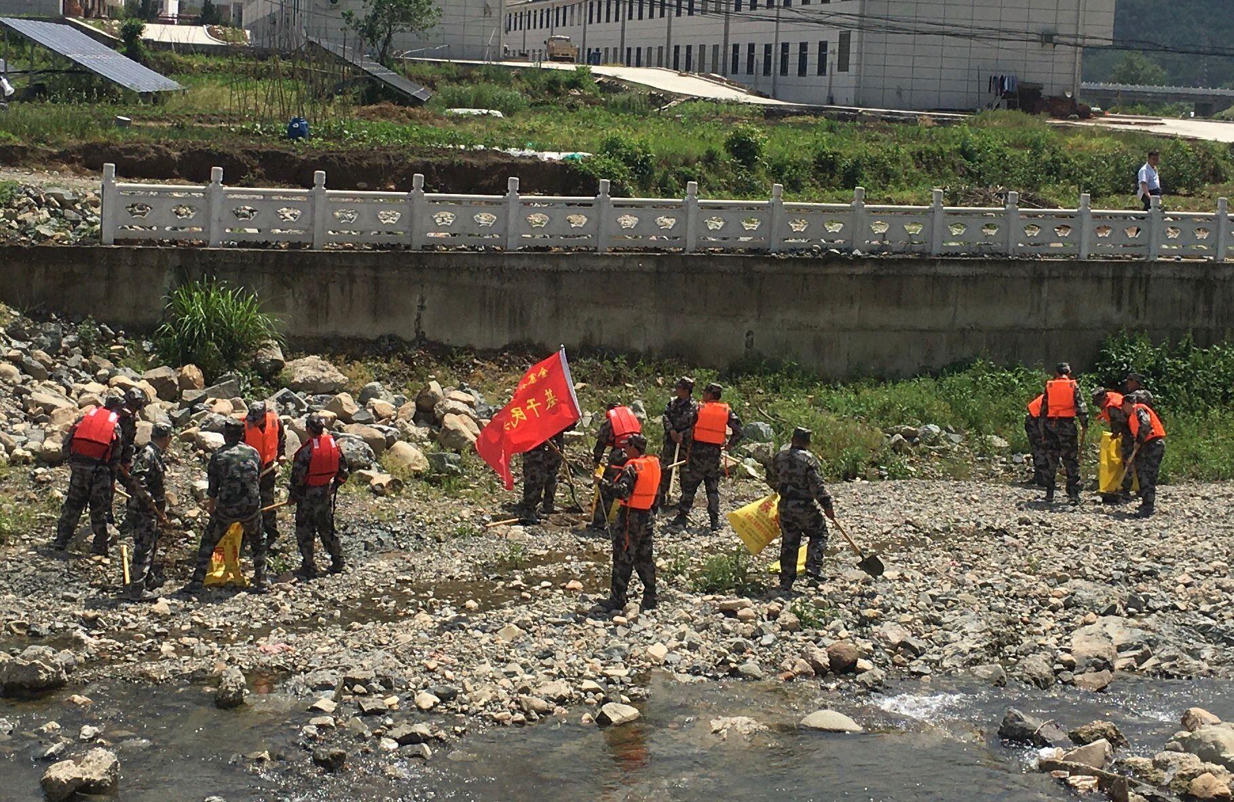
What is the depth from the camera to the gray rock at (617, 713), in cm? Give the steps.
Edges: (596, 716), (640, 714)
Actual size across the view ≈ 32.4 cm
Size in pixels = √((640 - 596)² + (716 - 714)²) = 44 px
Focal length ≈ 1530 px
Depth = focal length × actual size / size in pixels = 1530 × 32.4 / 44 = 1126.6 cm
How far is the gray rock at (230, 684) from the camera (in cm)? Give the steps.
Edges: (237, 667), (225, 708)
Actual size across the view ≈ 31.5 cm
Size in pixels = √((237 - 225)² + (708 - 667)²) = 43 px
Depth = focal length × actual size / size in pixels = 1530 × 31.5 / 43 = 1120.8 cm
